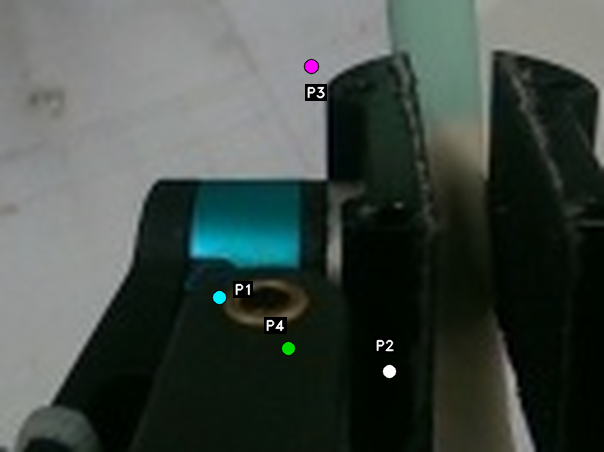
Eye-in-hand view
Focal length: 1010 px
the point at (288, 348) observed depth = 6.3 cm
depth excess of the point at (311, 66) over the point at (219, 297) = 31.5 cm
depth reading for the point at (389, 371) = 7.5 cm
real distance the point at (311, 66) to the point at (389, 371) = 31.5 cm
